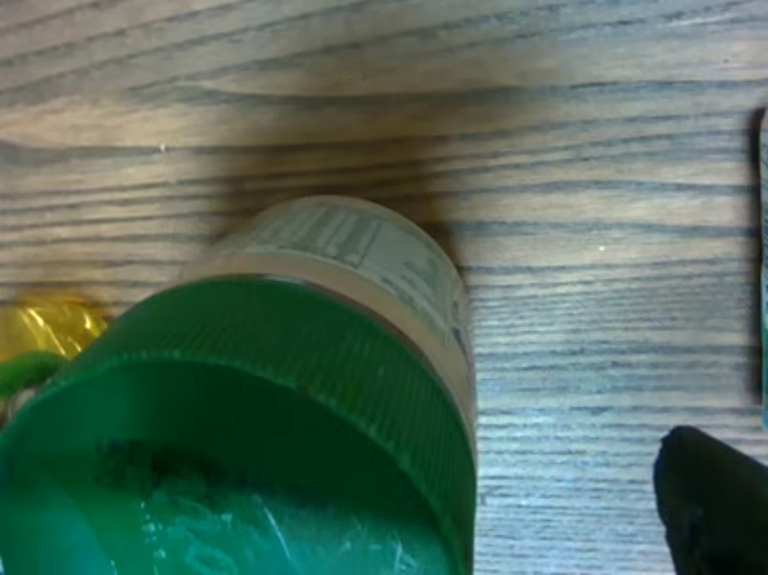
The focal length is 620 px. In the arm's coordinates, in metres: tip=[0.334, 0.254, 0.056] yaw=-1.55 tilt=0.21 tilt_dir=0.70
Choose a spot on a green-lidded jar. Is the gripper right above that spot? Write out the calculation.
Green-lidded jar: pixel (241, 442)
Going straight down, the gripper lands at: (360, 455)
Gap right in the picture ≈ -0.011 m
Gap up in the picture ≈ 0.016 m
Picture right, in the arm's axes = (cos(yaw), sin(yaw)) = (cos(-1.55), sin(-1.55)) = (0.021, -1.000)
Picture up, in the arm's axes = (-sin(yaw), cos(yaw)) = (1.000, 0.021)
Move = gap right × picture right + gap up × picture up = -0.011 × (0.021, -1.000) + 0.016 × (1.000, 0.021) = (0.016, 0.011) m
New position = tip + move = (0.334, 0.254) + (0.016, 0.011) = (0.350, 0.265) m
Length of the move = √(0.016² + 0.011²) = 0.019 m
Lined up (within 0.02 m)? 0.019 < 0.02, so yes
